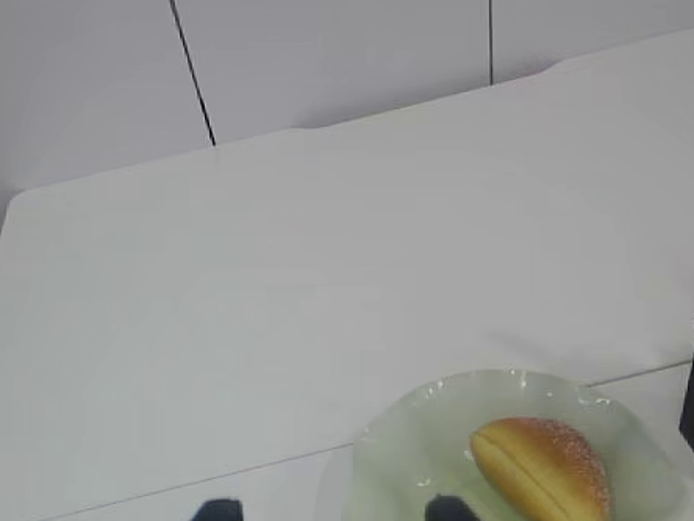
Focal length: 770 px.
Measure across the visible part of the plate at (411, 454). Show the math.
Actual size ≈ 21.7 cm
Edges: (350, 489), (685, 489)
Apparent size = 685 - 350 = 335 px
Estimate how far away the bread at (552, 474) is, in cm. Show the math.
Actual size ≈ 6.6 cm
Edges: (517, 510), (585, 441)
Apparent size = √((585 - 517)² + (510 - 441)²) = 97 px
Distance = focal length · actual size / apparent size = 770 · 6.6 / 97 = 52.4 cm
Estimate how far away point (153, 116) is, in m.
1.031
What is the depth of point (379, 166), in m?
0.949
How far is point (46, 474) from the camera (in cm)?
67.4
